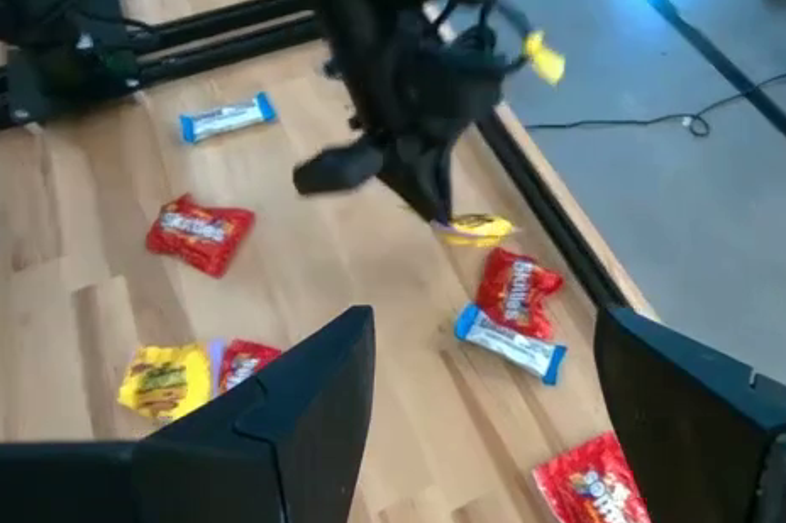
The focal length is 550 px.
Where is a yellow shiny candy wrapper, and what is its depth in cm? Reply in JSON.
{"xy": [165, 391], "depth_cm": 41.8}
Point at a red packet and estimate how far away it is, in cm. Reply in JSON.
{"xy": [195, 232], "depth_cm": 48.8}
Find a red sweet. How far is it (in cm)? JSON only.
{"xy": [519, 283], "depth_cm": 47.2}
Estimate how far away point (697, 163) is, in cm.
166.6
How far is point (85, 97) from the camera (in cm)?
55.9
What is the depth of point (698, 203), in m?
1.589
